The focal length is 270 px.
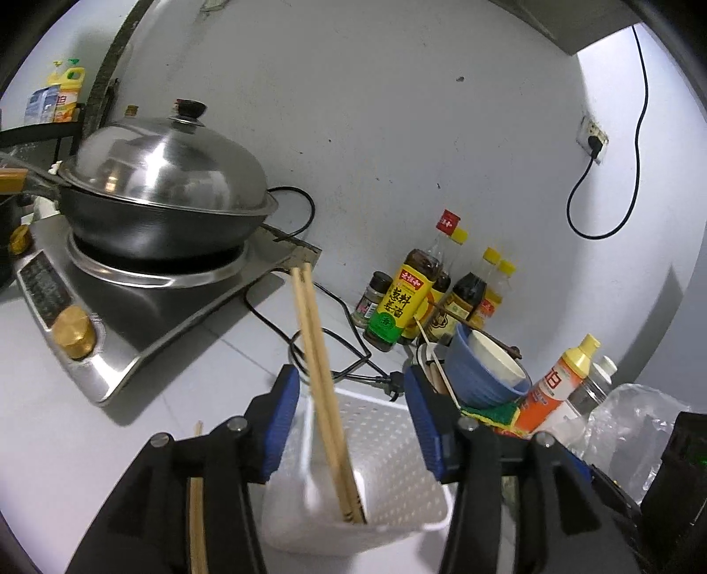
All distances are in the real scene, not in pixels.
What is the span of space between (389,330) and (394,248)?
174mm

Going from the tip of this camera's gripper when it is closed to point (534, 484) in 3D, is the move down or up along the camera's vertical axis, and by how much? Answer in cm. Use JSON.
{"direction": "down", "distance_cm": 1.8}

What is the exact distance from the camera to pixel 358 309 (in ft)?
1.66

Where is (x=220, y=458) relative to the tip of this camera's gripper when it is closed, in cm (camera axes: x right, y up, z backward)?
(-3.6, -0.9, 7.1)

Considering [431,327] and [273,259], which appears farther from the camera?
[431,327]

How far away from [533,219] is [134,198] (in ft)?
2.11

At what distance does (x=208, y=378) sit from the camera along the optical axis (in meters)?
0.27

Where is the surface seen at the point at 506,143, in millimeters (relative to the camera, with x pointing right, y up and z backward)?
(312, 315, -406)

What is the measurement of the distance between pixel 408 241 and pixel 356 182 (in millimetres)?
156

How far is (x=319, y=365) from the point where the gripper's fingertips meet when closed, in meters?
0.04

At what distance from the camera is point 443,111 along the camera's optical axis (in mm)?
406

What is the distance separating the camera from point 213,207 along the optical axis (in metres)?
0.23

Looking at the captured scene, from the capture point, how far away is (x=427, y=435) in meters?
0.08

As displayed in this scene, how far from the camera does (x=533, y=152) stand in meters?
0.40

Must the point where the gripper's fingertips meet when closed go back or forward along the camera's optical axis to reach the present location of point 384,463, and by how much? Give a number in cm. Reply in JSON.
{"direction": "forward", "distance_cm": 8.2}

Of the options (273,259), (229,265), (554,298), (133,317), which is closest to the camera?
(133,317)

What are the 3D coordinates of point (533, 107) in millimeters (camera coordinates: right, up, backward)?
(383, 404, -357)

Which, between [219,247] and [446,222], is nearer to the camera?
[219,247]

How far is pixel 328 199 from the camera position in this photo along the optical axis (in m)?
0.51

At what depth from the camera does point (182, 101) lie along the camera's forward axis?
0.727 ft

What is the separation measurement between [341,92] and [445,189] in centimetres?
28.4

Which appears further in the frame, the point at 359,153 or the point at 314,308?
the point at 359,153

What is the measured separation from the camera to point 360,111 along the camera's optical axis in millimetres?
431

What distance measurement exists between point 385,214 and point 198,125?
372 millimetres

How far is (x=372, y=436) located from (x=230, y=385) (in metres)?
0.17

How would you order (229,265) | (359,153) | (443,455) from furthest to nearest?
(359,153)
(229,265)
(443,455)

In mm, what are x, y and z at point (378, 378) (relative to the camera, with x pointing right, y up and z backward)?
(40, -110, -372)
